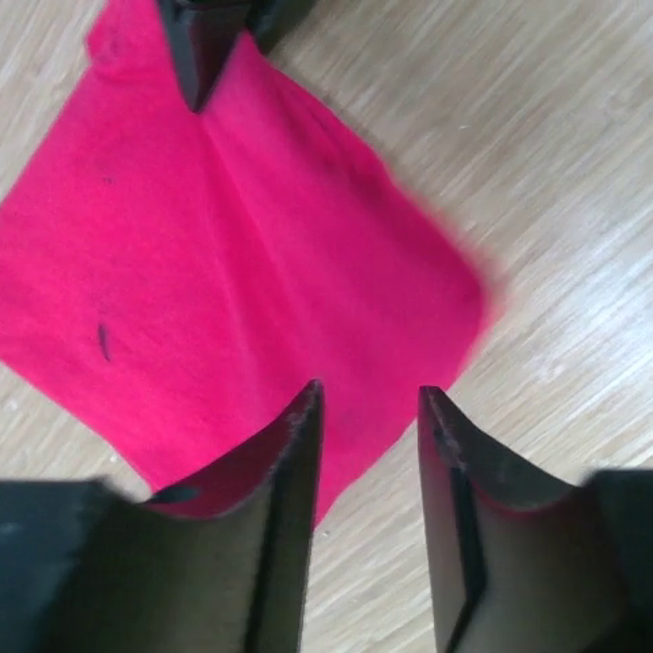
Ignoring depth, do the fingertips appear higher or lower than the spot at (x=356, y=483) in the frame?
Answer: Higher.
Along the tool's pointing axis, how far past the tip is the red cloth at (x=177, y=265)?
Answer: 0.103 meters.
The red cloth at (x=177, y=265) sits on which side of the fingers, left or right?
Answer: Left.
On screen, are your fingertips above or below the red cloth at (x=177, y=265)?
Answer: Below.
